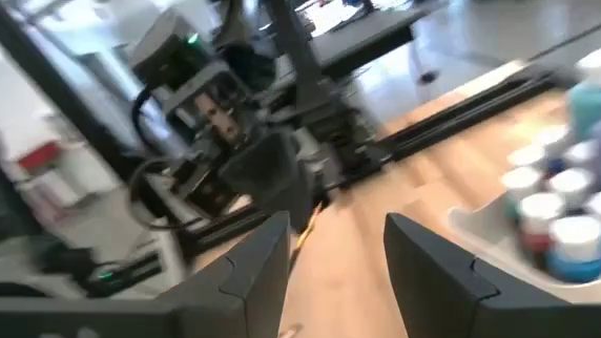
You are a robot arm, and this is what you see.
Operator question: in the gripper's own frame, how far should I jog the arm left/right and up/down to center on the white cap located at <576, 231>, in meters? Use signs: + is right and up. (0.175, -0.055)
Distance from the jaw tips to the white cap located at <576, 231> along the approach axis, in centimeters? 11.5
